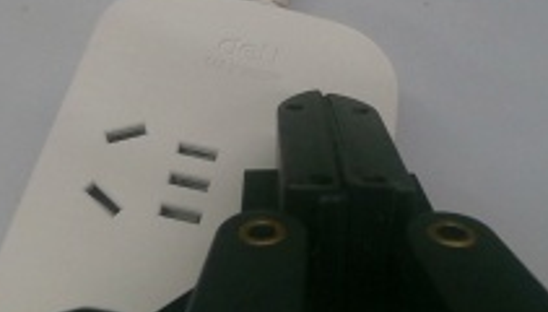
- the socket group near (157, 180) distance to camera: 4.4 inches
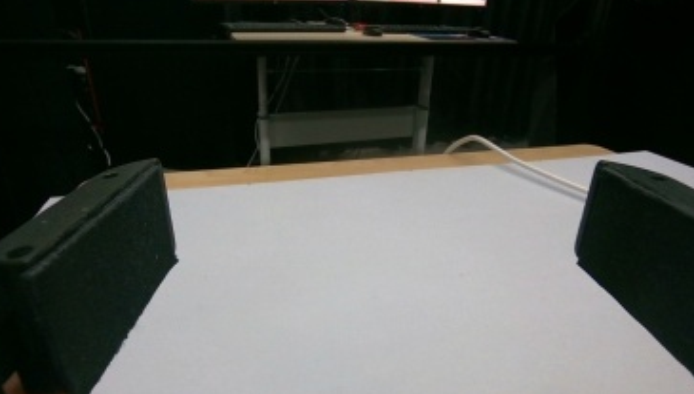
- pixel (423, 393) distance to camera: 9.2 inches
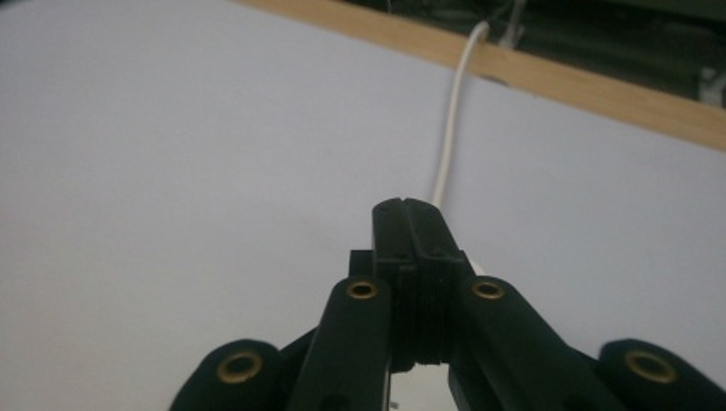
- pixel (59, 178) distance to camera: 11.3 inches
